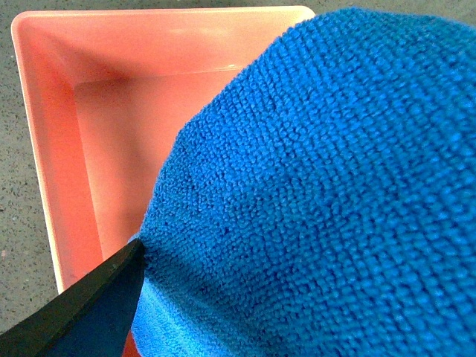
So is the open salmon-pink bin at pixel 97,141 left of the fingers, or right of them?
Answer: Left.
The blue ribbed towel at pixel 319,187, left or right of the fingertips, and how much?
Answer: 0.4 in to the right.
find the forward offset of the open salmon-pink bin at pixel 97,141 from the fingertips along the tool axis
Answer: About 8.0 in.
For this image, determine the depth of the blue ribbed towel at pixel 319,187.
Answer: About 2.5 in.
Which one, up or down in the camera frame, makes the tool point straight at the blue ribbed towel at pixel 319,187?
Answer: Up.
